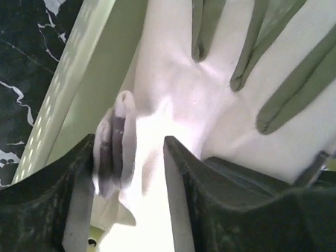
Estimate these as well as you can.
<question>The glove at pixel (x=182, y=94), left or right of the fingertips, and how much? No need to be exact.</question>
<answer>right: 33 millimetres</answer>
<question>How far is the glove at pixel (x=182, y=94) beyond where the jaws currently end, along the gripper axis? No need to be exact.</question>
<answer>45 millimetres</answer>
